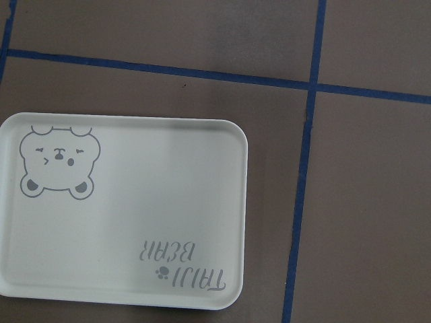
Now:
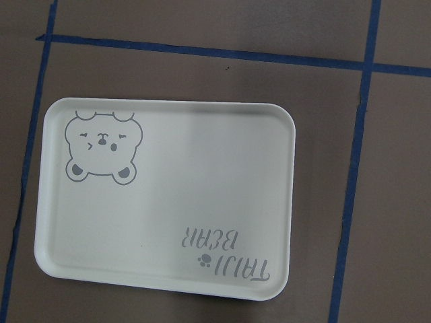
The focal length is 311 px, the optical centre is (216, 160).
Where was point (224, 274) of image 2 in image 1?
[182, 286]
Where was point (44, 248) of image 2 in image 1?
out of view
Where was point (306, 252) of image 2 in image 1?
[259, 260]
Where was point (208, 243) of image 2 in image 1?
[166, 255]
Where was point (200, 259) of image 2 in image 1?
[158, 271]
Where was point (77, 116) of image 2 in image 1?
[32, 131]
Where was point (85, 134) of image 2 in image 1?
[41, 149]
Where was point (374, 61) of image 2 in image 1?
[318, 81]
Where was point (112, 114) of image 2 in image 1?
[70, 128]
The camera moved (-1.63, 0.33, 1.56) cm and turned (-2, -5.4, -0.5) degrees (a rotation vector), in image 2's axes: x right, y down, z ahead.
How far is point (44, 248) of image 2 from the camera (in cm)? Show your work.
In image 1: out of view, so can't triangulate
Estimated depth ~ 39.2 cm
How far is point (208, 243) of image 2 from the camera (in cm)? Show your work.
In image 1: (166, 255)
Lens distortion: small
Without the rotation = (166, 255) rotated by (2, 5.4, 0.5) degrees = (195, 242)
Parallax in x = 195 - 208 = -13 px
Pixels from centre = 195 - 216 = -21 px
Depth = (focal length * move right - pixels from centre * move ahead) / parallax = (311 * (-1.63) - (-21) * 1.56) / (-13) = (-506.93 - (-32.76)) / (-13) = -474.17 / (-13) = 36.5 cm
